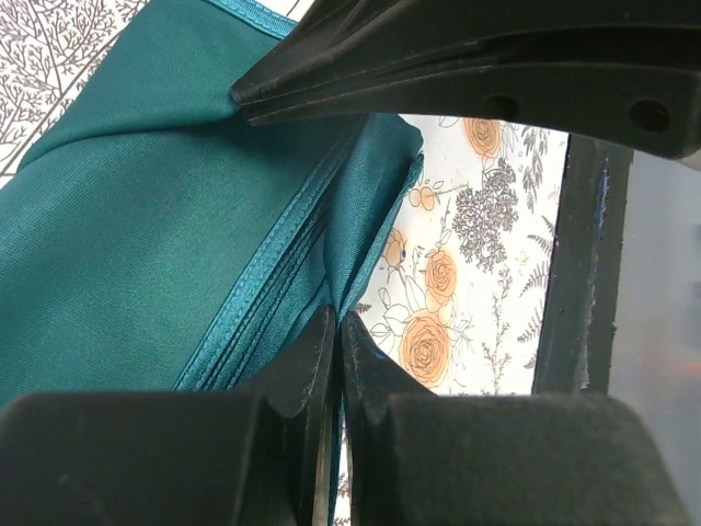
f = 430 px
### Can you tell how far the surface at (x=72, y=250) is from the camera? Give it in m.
I'd estimate 0.114 m.

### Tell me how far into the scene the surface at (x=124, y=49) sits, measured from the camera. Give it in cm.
13.3 cm, roughly.

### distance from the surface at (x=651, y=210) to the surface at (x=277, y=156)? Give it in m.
Somewhere around 0.499 m.

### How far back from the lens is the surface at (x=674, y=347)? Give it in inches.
Approximately 19.8 in.

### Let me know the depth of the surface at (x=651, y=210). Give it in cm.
The surface at (x=651, y=210) sits about 48.1 cm away.

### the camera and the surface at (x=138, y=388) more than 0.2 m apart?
nope

